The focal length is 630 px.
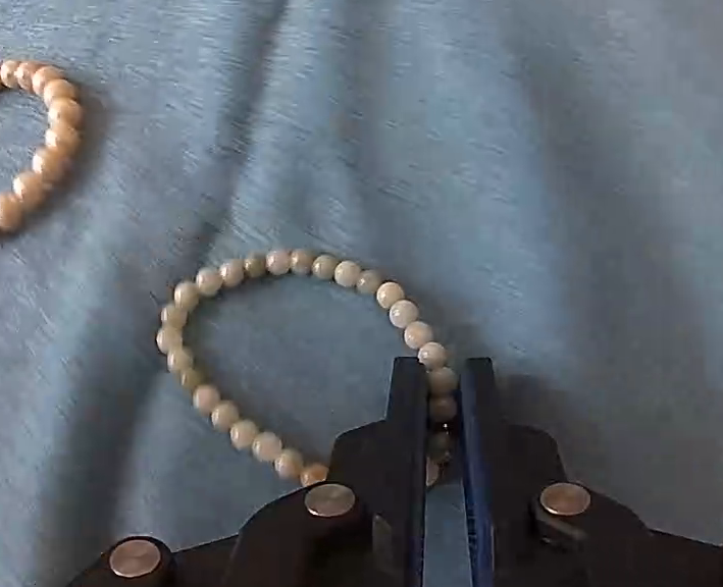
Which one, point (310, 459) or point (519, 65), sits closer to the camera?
point (310, 459)

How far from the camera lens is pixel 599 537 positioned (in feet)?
0.241

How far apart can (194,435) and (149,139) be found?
0.082m

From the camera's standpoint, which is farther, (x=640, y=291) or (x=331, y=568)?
(x=640, y=291)

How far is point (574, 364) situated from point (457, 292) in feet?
0.099

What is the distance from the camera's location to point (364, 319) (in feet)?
0.449

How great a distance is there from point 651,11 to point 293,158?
12.1cm

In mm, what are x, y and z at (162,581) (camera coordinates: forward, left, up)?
(68, 25, -36)

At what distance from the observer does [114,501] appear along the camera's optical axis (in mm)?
123

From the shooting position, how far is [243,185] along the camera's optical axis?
15.4 centimetres

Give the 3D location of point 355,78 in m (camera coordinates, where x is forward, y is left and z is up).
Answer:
(0.165, 0.002, 0.058)

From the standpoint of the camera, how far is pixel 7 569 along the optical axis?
0.379ft

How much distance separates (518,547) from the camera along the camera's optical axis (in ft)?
0.251

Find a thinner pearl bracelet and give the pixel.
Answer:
[185, 315]

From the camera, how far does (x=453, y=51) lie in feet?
0.544

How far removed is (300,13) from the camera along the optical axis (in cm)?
17.7

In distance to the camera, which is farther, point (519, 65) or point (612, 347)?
point (519, 65)

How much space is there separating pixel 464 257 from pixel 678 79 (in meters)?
0.086
